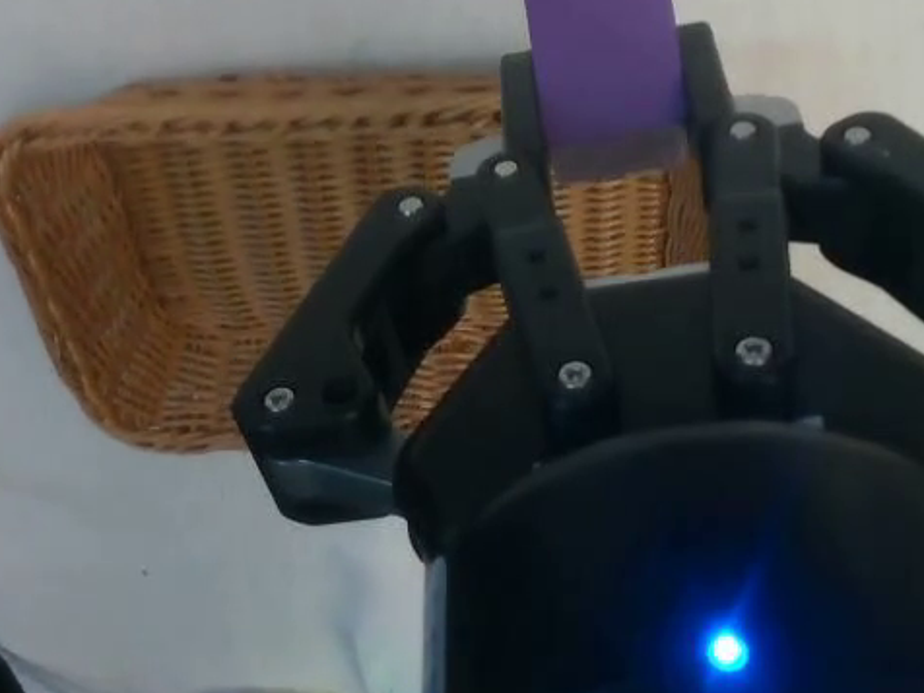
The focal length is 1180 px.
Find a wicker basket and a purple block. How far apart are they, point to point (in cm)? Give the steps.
Wicker basket: pixel (204, 253), depth ≈ 53.3 cm
Purple block: pixel (600, 33), depth ≈ 19.9 cm
Offset in the image plane ≈ 13.8 cm
Depth offset = 53.3 - 19.9 = 33.4 cm
Straight-line distance = √(offset in the image plane² + depth offset²) = √(13.8² + 33.4²) = 36.1 cm
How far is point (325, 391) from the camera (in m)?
0.156
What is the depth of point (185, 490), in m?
0.661
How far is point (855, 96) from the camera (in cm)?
48.1
